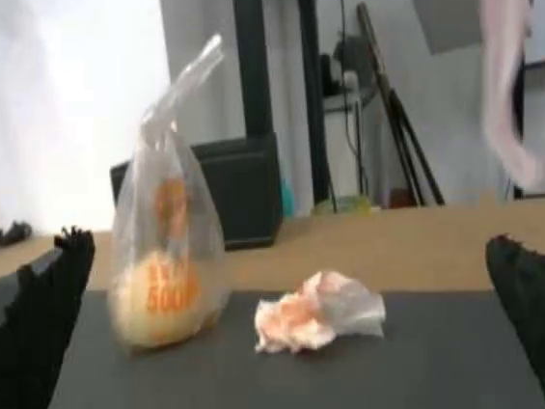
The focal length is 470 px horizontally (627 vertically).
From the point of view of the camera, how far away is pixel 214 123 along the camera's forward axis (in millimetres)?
883

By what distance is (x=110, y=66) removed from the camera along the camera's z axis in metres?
0.765

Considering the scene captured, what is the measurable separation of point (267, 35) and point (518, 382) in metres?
1.053

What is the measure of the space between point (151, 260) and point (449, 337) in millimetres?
229

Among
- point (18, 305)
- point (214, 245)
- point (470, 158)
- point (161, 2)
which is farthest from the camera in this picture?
point (470, 158)

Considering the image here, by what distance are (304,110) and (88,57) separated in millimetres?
780

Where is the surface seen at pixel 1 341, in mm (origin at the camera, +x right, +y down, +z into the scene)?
(-49, 19, 82)

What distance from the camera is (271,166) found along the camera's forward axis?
2.049 ft

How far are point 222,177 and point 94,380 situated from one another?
0.936ft

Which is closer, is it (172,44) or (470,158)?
(172,44)

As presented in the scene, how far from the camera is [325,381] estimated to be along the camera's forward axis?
0.314 m

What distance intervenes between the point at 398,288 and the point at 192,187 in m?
0.196

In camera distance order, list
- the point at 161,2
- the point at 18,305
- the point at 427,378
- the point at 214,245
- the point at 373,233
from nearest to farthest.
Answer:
the point at 18,305 → the point at 427,378 → the point at 214,245 → the point at 373,233 → the point at 161,2

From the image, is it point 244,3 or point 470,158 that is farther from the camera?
point 470,158

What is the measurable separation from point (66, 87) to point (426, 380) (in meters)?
0.708

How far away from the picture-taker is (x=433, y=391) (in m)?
0.293

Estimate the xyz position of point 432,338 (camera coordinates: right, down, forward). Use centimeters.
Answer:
(11.8, 7.4, 34.8)

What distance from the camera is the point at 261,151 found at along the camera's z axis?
60.1 cm

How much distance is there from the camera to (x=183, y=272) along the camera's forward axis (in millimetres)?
377

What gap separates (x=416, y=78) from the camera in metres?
2.769

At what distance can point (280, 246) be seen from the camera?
581 mm

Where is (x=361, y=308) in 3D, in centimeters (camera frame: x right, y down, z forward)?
(6.5, 5.8, 34.6)

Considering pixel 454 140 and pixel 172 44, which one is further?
pixel 454 140
